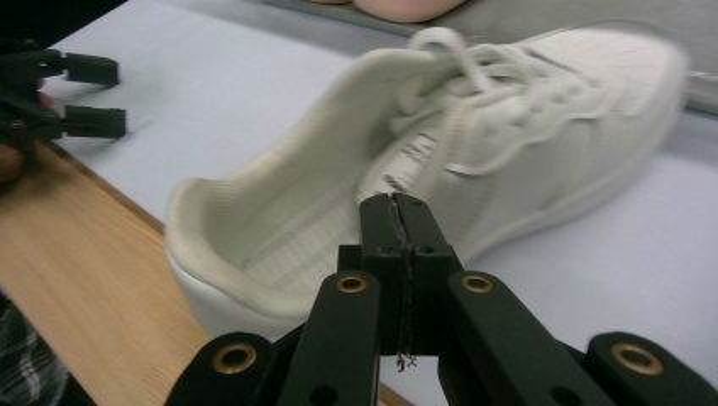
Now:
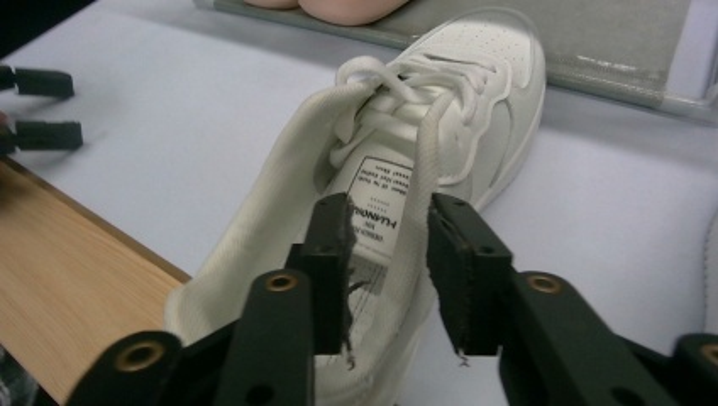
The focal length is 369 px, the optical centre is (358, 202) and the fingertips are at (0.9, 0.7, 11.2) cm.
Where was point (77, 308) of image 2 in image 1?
[113, 300]
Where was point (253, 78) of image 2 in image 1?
[301, 73]
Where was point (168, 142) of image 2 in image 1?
[213, 134]
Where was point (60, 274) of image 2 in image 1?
[98, 264]
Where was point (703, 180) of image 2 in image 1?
out of view
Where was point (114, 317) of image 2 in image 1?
[150, 312]
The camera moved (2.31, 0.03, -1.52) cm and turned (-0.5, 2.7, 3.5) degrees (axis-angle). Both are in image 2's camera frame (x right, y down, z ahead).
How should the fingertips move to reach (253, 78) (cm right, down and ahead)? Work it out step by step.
In image 1: (301, 73)
Lens distortion: small
With the camera's turn undone = (301, 73) rotated by (0.5, -2.7, -3.5) degrees = (275, 73)
Disparity in x = 275 - 253 = 22 px
Pixels from centre = 275 - 358 = -83 px
Depth = (focal length * move right - pixels from centre * move ahead) / disparity = (369 * 2.31 - (-83) * (-1.52)) / 22 = (852.39 - 126.16) / 22 = 726.23 / 22 = 33.0 cm
Right of the camera = (x - centre x) * depth / focal length = (253 - 358) * 33.0 / 369 = -9.4 cm
Down from the camera = (y - centre y) * depth / focal length = (78 - 202) * 33.0 / 369 = -11.1 cm
Offset = (right, down, depth) - fingertips = (-9.4, -11.1, 33.0) - (0.9, 0.7, 11.2) = (-10.3, -11.8, 21.8) cm
Between the fingers? no
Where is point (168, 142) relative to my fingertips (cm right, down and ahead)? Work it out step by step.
In image 1: (213, 134)
Lens distortion: small
With the camera's turn undone = (213, 134) rotated by (0.5, -2.7, -3.5) degrees = (188, 139)
Disparity in x = 188 - 168 = 20 px
Pixels from centre = 188 - 358 = -170 px
Depth = (focal length * move right - pixels from centre * move ahead) / disparity = (369 * 2.31 - (-170) * (-1.52)) / 20 = (852.39 - 258.4) / 20 = 593.99 / 20 = 29.7 cm
Right of the camera = (x - centre x) * depth / focal length = (168 - 358) * 29.7 / 369 = -15.3 cm
Down from the camera = (y - centre y) * depth / focal length = (142 - 202) * 29.7 / 369 = -4.8 cm
Offset = (right, down, depth) - fingertips = (-15.3, -4.8, 29.7) - (0.9, 0.7, 11.2) = (-16.2, -5.5, 18.5) cm
Between the fingers? no
